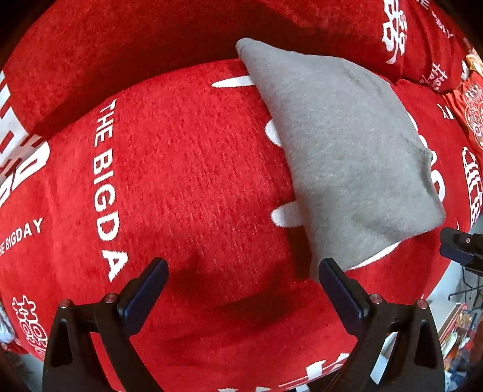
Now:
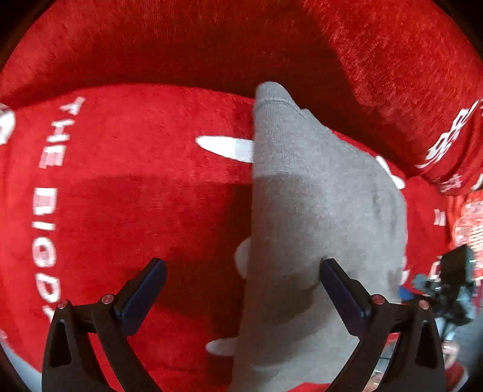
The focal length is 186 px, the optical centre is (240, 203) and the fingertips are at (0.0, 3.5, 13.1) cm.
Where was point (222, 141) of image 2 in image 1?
[228, 80]
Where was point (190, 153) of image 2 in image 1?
[210, 92]
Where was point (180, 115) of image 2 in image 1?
[194, 79]
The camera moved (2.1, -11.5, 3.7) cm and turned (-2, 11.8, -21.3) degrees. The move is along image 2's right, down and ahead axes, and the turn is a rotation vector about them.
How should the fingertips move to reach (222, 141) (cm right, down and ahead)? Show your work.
Same point in image 1: (228, 80)
Lens distortion: too large to triangulate
Estimated depth ~ 16.4 cm
Right of the camera ~ -1.7 cm
Down from the camera ~ -5.7 cm
From the fingertips = (right, down, depth) - fingertips = (-1.7, -5.7, 16.4) - (0.0, 3.5, 13.1) = (-1.7, -9.2, 3.3) cm
Between the fingers? no
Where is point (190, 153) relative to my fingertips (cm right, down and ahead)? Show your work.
Same point in image 1: (210, 92)
Lens distortion: too large to triangulate
Estimated depth ~ 15.5 cm
Right of the camera ~ -4.4 cm
Down from the camera ~ -4.4 cm
From the fingertips = (right, down, depth) - fingertips = (-4.4, -4.4, 15.5) - (0.0, 3.5, 13.1) = (-4.4, -7.9, 2.4) cm
Between the fingers? no
